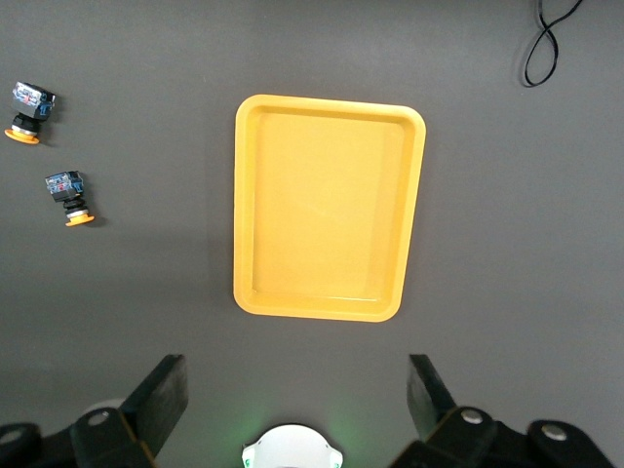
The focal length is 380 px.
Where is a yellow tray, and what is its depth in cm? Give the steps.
Position in the image: (328, 171)
Edge pixels: (315, 317), (332, 100)
Size in pixels = sqrt((332 - 315)**2 + (317 - 100)**2) = 218 px
Actual size ~ 33.3 cm
Depth = focal length * actual size / size in pixels = 380 * 33.3 / 218 = 58.0 cm
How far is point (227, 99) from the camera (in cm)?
54.1
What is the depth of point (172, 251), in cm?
60.7
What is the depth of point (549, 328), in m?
0.64
